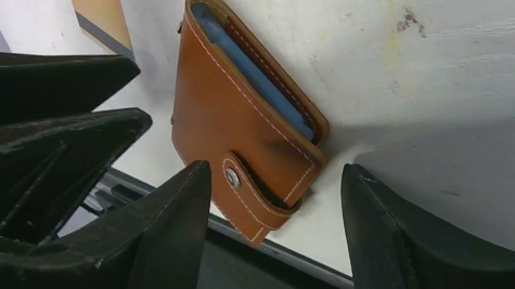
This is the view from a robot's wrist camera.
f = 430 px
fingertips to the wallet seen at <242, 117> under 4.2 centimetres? yes
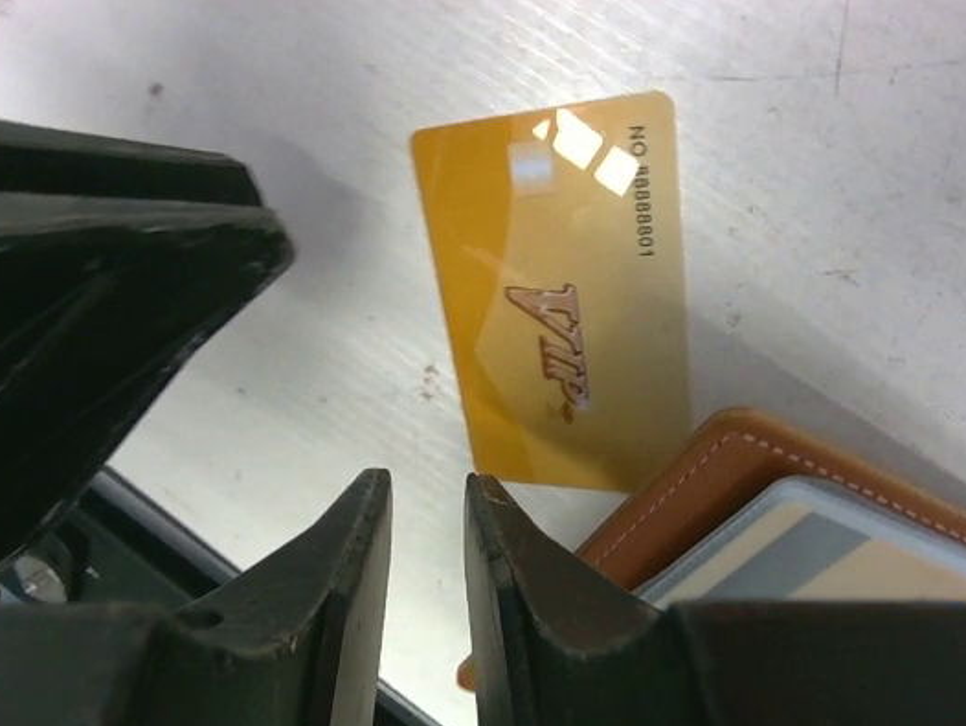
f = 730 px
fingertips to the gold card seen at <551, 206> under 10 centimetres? yes
